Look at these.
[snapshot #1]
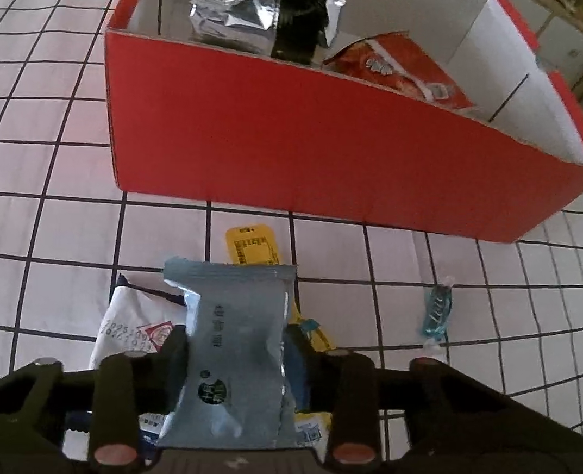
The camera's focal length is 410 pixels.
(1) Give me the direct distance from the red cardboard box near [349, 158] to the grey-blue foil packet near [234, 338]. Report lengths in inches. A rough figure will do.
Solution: 4 inches
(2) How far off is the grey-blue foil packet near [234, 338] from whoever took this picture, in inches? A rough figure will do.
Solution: 6 inches
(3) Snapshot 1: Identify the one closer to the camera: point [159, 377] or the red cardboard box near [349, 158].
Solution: Point [159, 377]
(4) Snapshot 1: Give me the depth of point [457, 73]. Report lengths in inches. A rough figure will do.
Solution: 14 inches
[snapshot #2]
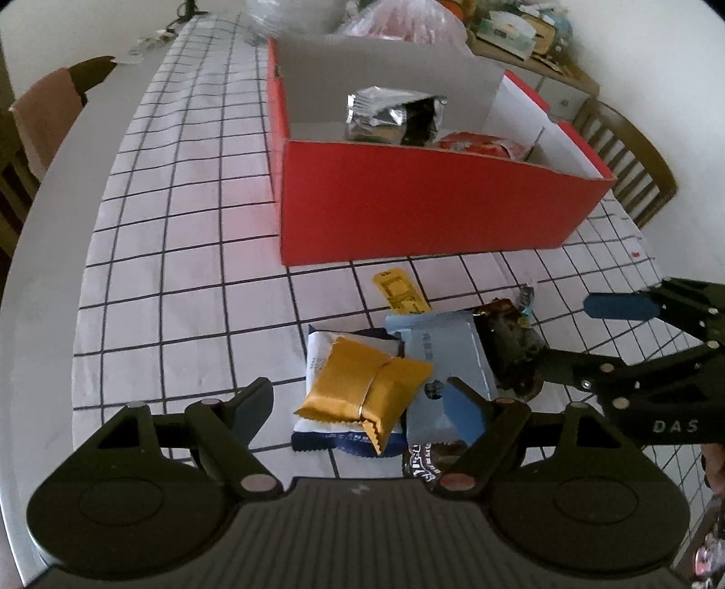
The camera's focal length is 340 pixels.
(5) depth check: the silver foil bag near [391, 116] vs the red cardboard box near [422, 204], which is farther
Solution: The red cardboard box
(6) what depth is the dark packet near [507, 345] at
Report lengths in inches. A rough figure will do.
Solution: 8 inches
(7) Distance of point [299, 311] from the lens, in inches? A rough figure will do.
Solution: 9 inches
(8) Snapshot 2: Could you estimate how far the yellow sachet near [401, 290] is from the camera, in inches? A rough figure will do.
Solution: 9 inches
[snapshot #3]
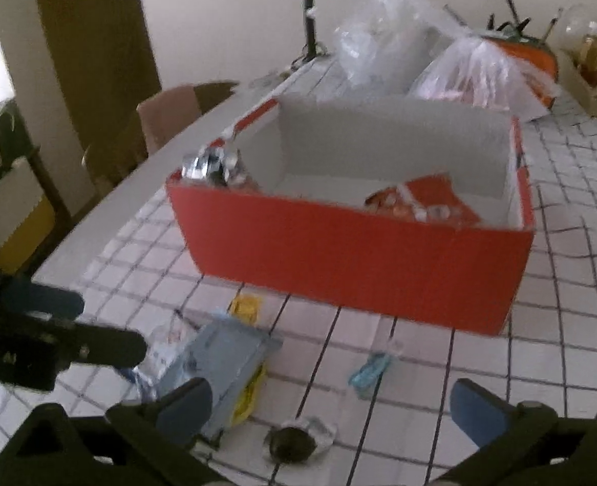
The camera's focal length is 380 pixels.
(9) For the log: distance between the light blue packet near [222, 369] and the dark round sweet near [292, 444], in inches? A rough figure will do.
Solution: 3 inches
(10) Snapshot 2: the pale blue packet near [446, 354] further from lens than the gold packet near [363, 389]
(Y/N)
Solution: Y
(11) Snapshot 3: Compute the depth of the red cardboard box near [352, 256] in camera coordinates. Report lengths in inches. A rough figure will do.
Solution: 10 inches
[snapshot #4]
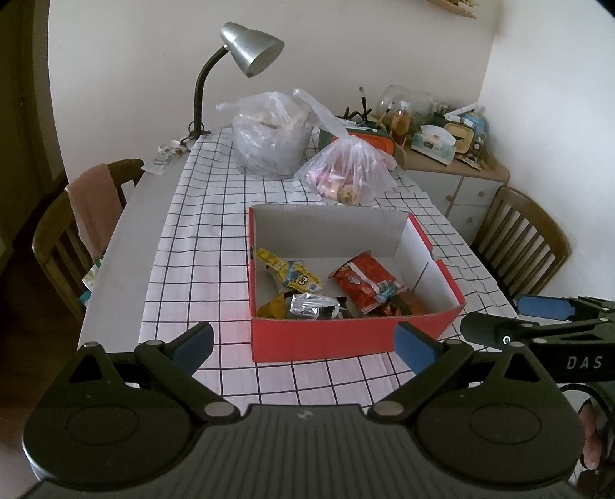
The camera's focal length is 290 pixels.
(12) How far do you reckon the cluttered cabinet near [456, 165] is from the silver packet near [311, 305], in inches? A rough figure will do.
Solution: 39 inches
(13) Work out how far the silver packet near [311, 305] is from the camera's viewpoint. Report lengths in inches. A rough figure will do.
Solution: 11 inches
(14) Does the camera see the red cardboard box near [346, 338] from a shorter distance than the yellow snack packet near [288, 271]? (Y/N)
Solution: Y
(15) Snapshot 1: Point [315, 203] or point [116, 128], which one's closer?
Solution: Point [116, 128]
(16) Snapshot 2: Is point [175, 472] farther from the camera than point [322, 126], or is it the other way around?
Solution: Point [322, 126]
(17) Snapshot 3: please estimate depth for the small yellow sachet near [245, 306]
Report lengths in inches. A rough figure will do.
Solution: 12 inches
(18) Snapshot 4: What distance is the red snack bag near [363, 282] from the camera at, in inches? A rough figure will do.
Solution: 17 inches
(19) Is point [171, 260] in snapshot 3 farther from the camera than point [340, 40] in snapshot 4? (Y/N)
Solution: N
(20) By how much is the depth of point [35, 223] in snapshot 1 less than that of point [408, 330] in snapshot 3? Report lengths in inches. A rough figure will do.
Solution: 4 inches
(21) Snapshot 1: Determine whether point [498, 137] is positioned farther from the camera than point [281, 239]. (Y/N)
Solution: N
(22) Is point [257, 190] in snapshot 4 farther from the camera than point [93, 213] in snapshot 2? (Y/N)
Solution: Y
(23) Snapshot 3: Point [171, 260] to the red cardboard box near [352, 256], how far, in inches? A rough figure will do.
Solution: 9 inches
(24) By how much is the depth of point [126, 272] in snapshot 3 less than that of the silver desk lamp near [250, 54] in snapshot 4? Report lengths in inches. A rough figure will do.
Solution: 7 inches
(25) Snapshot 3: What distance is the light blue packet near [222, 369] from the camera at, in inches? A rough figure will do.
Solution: 9 inches
